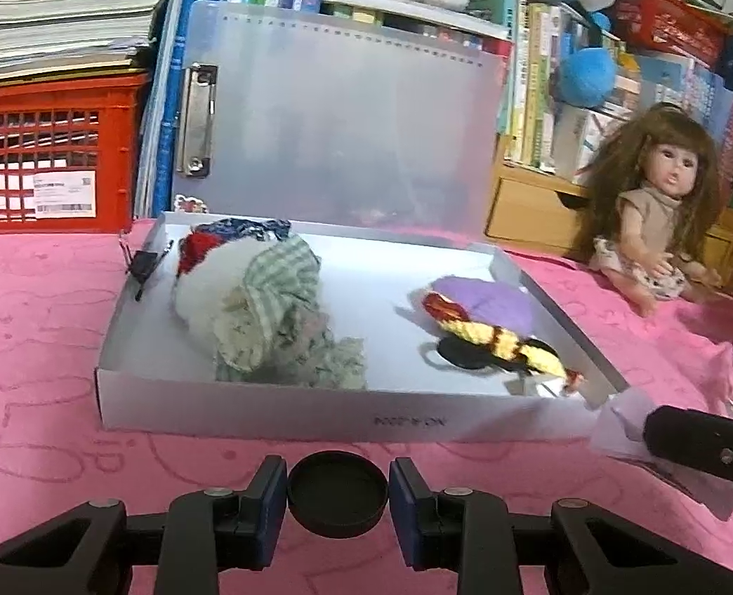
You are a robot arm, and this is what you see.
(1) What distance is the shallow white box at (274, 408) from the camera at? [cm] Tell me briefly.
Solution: The shallow white box at (274, 408) sits about 23 centimetres away.
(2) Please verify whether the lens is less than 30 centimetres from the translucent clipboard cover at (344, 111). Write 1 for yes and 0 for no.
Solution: 0
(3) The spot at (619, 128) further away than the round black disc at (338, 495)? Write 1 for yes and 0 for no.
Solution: 1
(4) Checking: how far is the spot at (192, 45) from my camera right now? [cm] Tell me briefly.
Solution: About 39 centimetres.
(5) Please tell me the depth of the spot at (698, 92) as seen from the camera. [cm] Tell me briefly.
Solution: The camera is 62 centimetres from the spot at (698, 92).
